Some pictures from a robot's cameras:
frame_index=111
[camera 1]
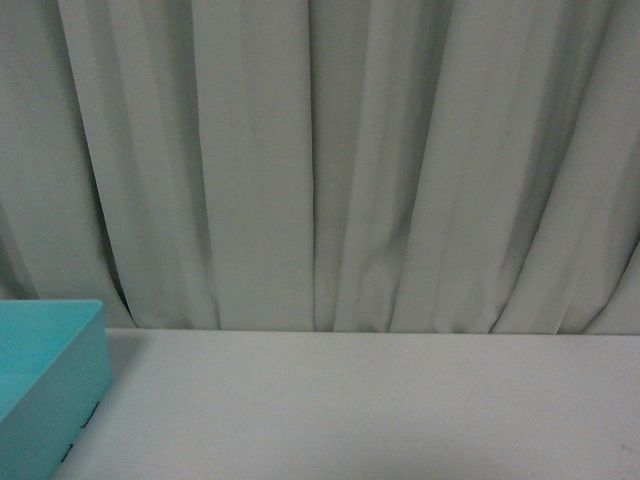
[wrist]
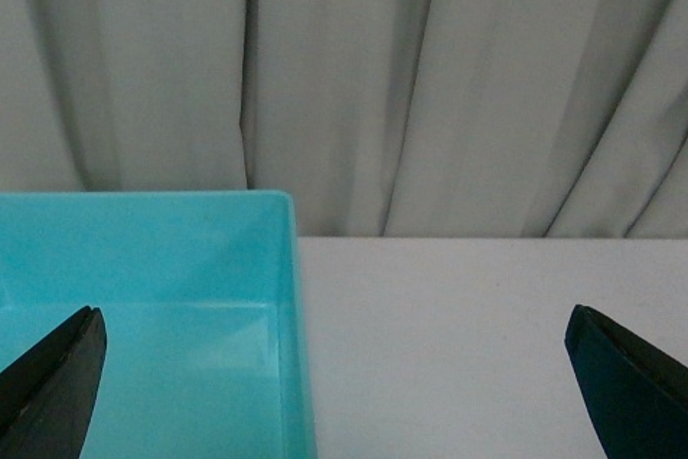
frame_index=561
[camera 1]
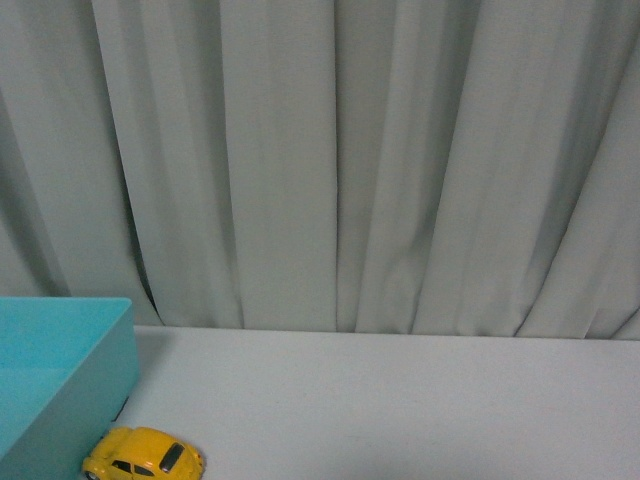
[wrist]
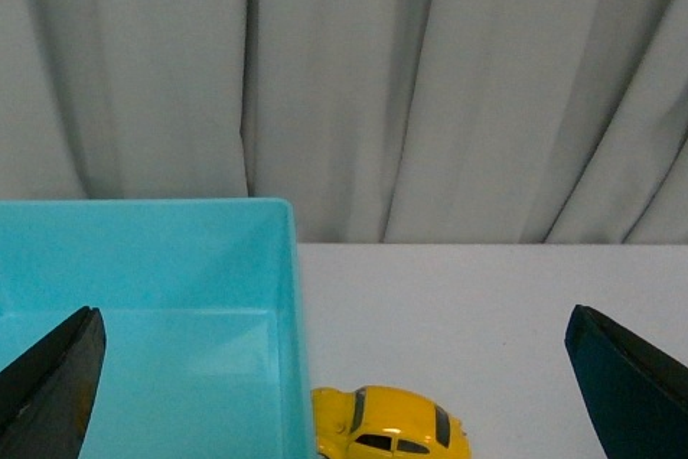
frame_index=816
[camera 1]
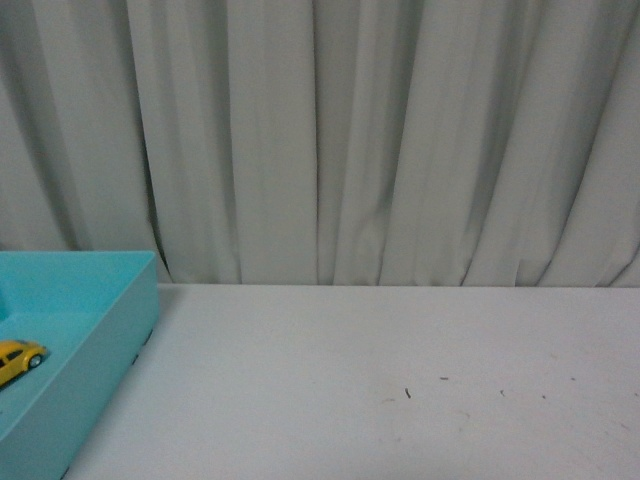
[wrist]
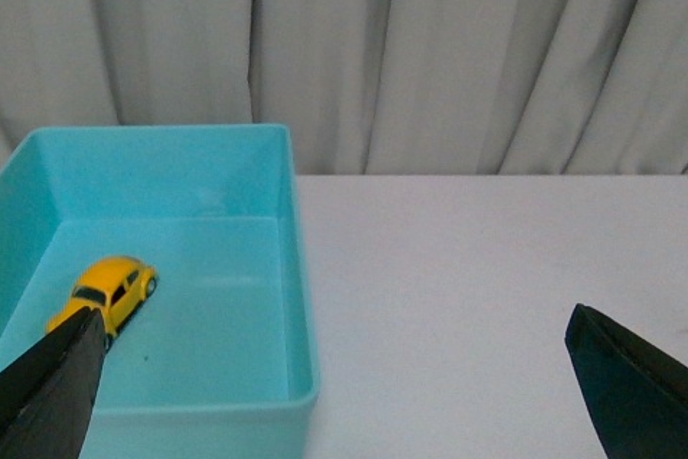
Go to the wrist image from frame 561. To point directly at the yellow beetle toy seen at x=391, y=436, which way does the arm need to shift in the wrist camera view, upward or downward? Needs to go down.
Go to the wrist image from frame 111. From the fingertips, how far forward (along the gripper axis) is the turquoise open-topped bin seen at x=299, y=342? I'd say 0.128 m.
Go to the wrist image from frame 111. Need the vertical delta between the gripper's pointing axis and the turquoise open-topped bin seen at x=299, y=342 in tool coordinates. 0.135 m down in the tool frame.
